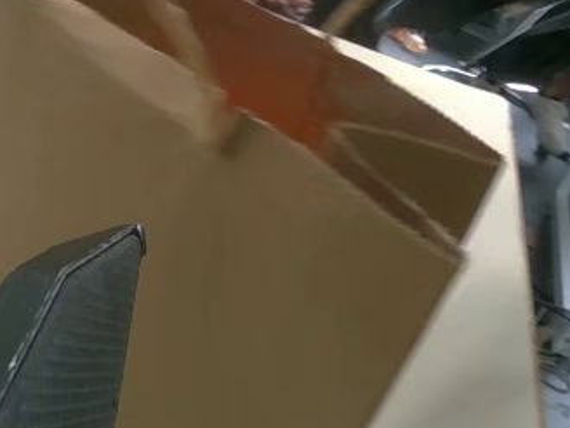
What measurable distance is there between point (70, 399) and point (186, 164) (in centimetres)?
8.7

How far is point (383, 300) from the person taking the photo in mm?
145

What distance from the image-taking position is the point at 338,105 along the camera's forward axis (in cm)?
22.8

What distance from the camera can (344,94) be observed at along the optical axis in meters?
0.227

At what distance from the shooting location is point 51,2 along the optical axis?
0.547 feet

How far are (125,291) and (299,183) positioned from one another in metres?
0.059

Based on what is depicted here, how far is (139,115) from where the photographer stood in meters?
0.156

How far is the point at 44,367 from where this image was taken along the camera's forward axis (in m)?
0.066

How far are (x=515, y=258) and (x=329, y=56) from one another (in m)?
0.221

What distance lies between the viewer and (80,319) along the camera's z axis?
7.6 cm

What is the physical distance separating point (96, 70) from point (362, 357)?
90 mm

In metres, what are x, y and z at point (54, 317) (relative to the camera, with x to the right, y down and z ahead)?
(-0.023, 0.010, 0.069)

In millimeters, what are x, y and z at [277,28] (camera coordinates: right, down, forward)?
(-3, -64, 235)

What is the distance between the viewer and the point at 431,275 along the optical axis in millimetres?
137

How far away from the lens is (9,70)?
6.77 inches

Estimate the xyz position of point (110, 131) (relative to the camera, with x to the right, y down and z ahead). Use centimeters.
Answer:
(-4.1, -1.9, 16.1)
